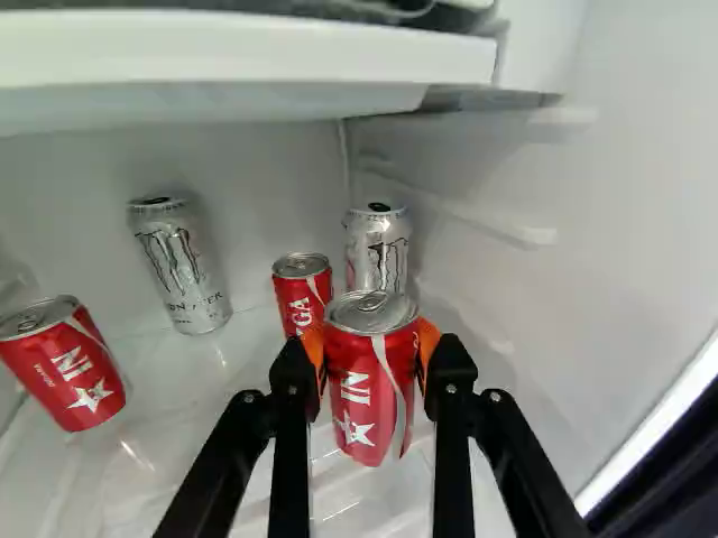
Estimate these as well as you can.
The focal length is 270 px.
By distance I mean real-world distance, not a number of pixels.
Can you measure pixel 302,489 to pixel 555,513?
Measured in 3D, the distance from pixel 302,489 to pixel 555,513 is 8 cm.

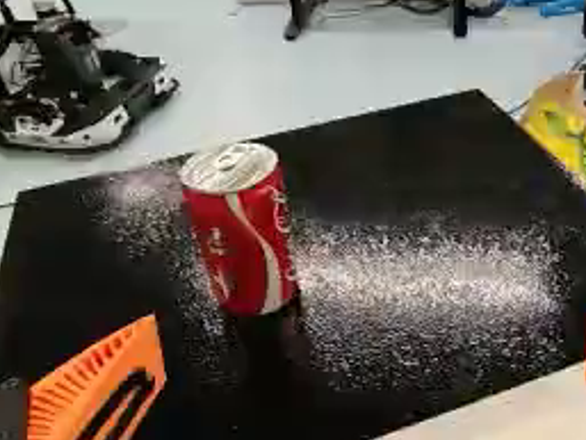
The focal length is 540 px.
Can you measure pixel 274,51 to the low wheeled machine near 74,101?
Measured in 3D, the distance from pixel 274,51 to the low wheeled machine near 74,101 is 102 cm.

